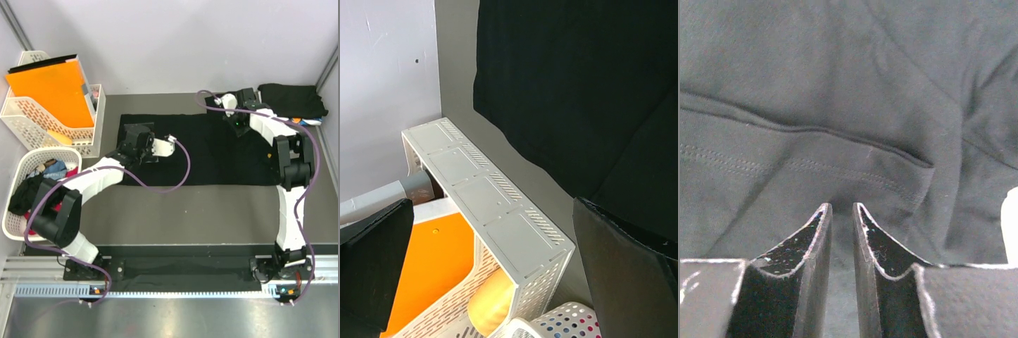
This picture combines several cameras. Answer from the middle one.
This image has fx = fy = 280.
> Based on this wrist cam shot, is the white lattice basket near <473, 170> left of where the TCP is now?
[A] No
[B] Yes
[B] Yes
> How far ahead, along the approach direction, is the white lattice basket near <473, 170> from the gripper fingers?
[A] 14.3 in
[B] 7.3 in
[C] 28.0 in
[B] 7.3 in
